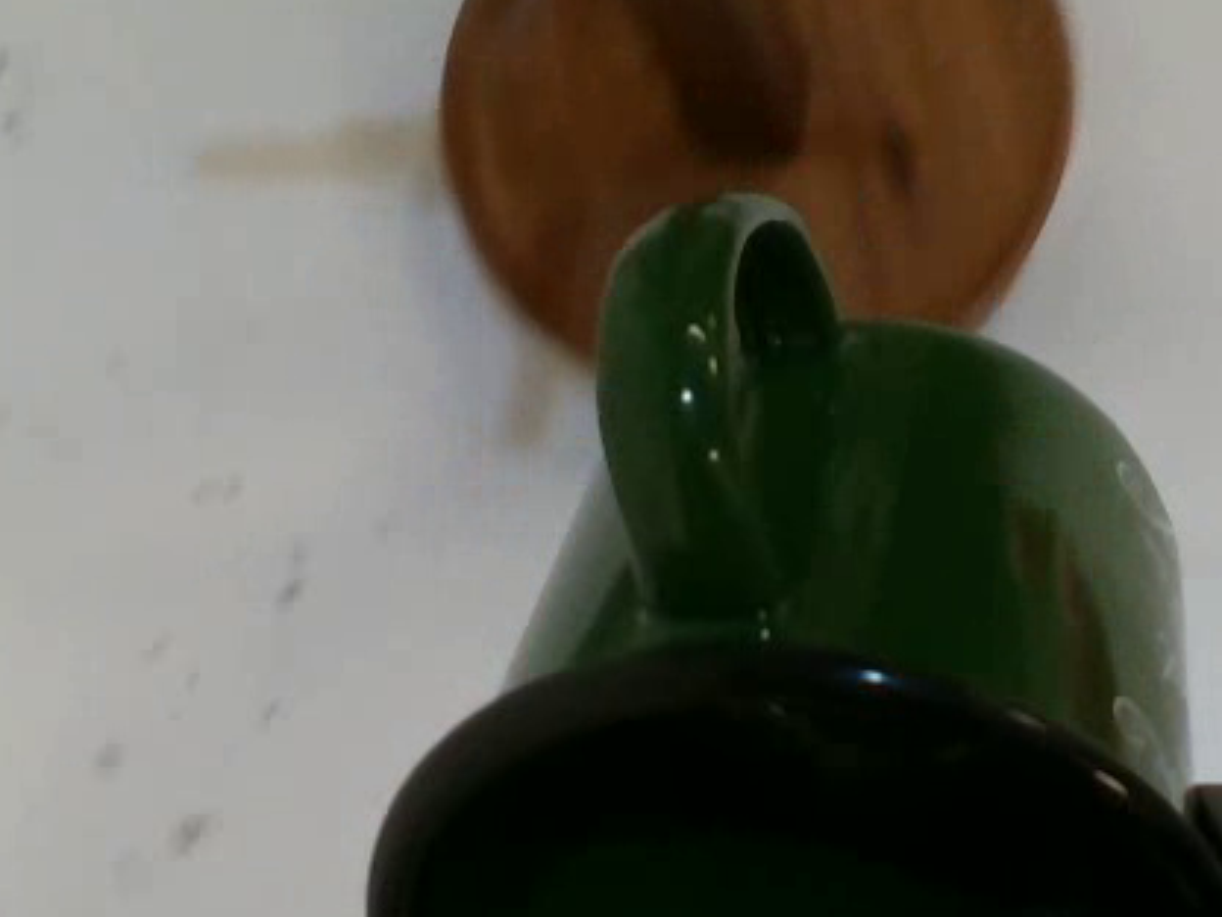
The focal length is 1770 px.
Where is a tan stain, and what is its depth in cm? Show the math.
Position in the image: (359, 151)
Edges: (195, 157), (439, 157)
Size in pixels = 439 - 195 = 244 px
True size: about 6.3 cm
Distance = focal length * true size / size in pixels = 1770 * 6.3 / 244 = 45.7 cm
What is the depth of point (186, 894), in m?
0.407
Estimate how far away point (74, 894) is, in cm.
41.1
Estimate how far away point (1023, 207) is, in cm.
40.6
